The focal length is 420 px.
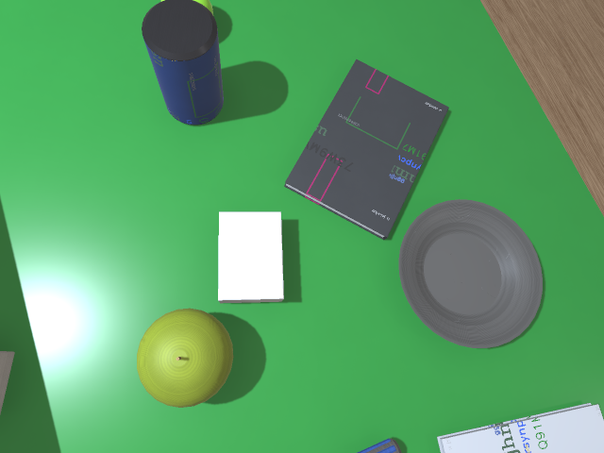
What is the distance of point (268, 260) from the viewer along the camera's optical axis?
408 mm

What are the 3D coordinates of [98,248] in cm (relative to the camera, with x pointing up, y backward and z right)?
(-2.3, -42.2, -21.0)

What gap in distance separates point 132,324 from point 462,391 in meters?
0.342

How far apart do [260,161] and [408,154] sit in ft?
0.558

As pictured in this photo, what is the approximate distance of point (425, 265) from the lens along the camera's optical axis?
18.12 inches

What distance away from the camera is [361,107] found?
49.2 cm

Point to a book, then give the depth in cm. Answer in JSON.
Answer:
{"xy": [368, 149], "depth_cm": 47.8}

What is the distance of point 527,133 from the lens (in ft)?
1.730

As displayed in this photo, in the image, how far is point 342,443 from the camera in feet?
1.332

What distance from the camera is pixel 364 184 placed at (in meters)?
0.466

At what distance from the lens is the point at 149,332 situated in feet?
1.150

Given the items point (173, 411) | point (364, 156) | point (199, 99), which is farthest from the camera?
point (364, 156)

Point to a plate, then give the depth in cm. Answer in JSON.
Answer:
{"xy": [470, 274], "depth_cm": 46.5}

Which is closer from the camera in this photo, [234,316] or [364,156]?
[234,316]

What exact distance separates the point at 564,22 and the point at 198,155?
67.76 inches

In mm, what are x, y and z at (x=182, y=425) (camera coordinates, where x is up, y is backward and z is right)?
(-188, -391, -114)

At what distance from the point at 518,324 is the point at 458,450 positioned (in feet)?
0.461

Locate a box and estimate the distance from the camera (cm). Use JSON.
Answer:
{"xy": [250, 258], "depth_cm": 40.6}

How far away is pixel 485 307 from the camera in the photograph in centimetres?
45.7

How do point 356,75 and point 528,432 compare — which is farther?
point 356,75
